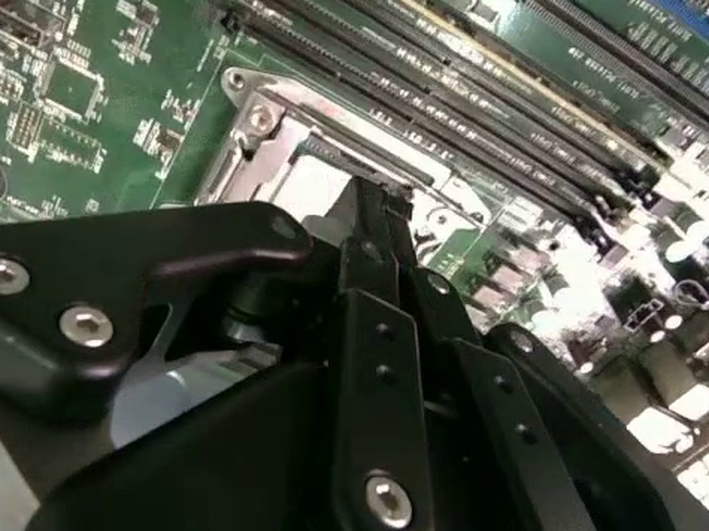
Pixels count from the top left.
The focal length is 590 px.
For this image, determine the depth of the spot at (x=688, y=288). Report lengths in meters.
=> 0.216 meters.
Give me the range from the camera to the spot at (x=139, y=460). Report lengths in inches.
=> 2.5 inches.
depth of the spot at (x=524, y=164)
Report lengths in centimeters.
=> 19.9 centimeters.
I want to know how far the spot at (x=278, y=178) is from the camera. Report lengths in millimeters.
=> 195 millimeters.
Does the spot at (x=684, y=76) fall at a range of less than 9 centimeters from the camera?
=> No.
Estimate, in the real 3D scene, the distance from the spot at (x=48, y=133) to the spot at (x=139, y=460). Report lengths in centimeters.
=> 16.6 centimeters.
